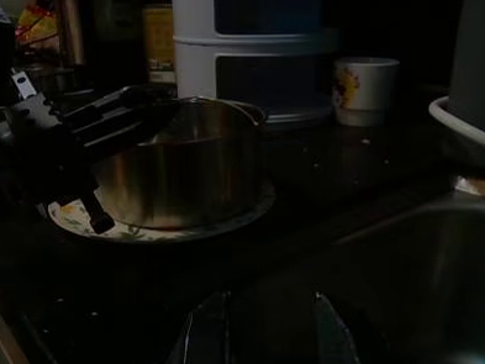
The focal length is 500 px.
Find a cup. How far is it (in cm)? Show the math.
Location: (362, 78)
Endpoints: (333, 89), (392, 93)
Size in pixels = √((392 − 333)² + (93 − 89)²) = 59 px
Real size ≈ 7.9 cm
Distance from the camera = focal length × real size ÷ size in pixels = 500 × 7.9 ÷ 59 = 66.9 cm
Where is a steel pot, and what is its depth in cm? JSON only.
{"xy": [198, 175], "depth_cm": 37.0}
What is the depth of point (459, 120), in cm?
49.3
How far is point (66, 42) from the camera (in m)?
0.952
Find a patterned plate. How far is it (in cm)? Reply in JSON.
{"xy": [72, 219], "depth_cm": 39.7}
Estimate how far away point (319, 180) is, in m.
0.496
